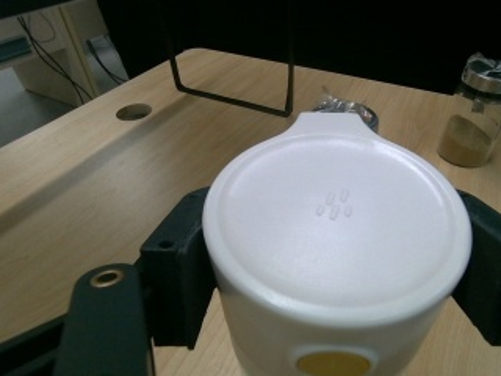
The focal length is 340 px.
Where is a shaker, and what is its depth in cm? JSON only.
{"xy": [337, 227], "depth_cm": 7.5}
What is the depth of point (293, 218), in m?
0.077
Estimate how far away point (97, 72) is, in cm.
193.5
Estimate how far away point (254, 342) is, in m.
0.074
